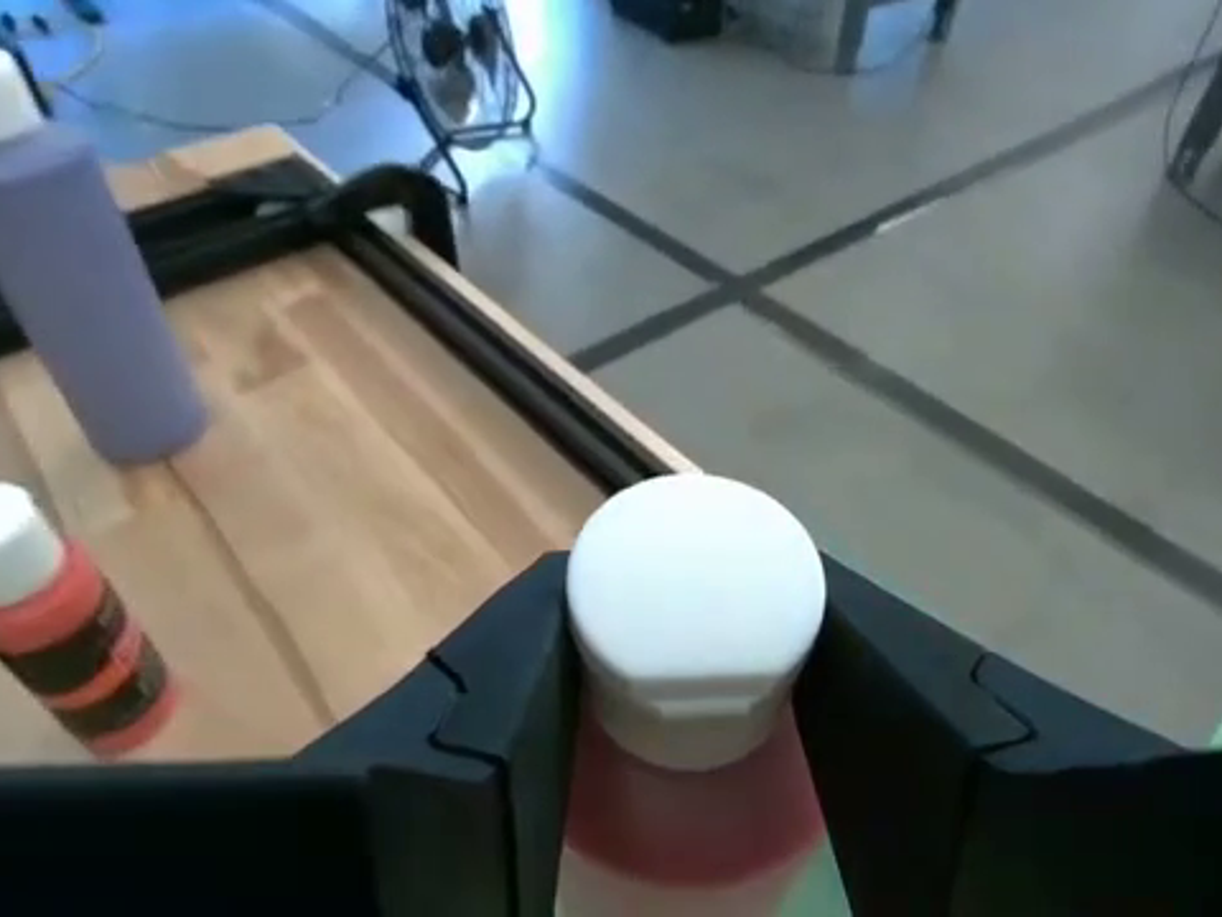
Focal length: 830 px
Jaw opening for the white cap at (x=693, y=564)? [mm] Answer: 25
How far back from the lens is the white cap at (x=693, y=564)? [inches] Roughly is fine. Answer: 3
